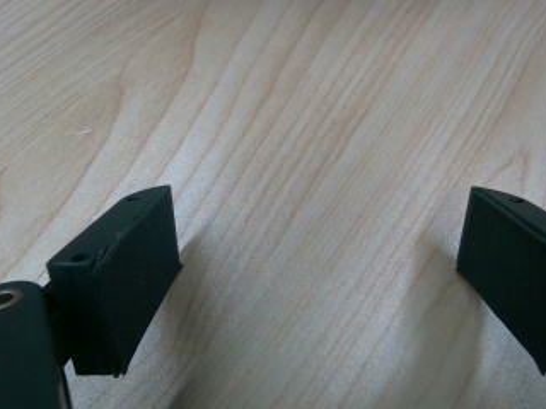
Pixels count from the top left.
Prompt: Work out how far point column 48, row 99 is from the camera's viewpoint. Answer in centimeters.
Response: 13.2 cm or so.

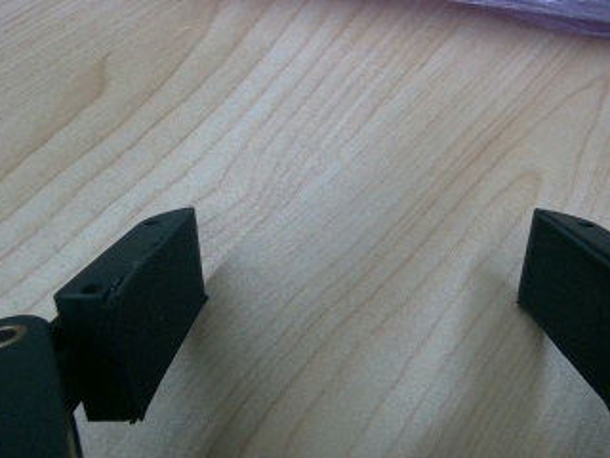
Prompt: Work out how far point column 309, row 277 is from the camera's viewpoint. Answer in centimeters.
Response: 10.4 cm or so.

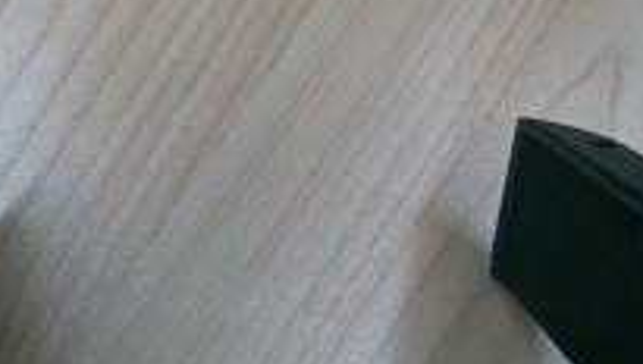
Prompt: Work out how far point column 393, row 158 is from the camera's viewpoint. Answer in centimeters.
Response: 11.4 cm or so.

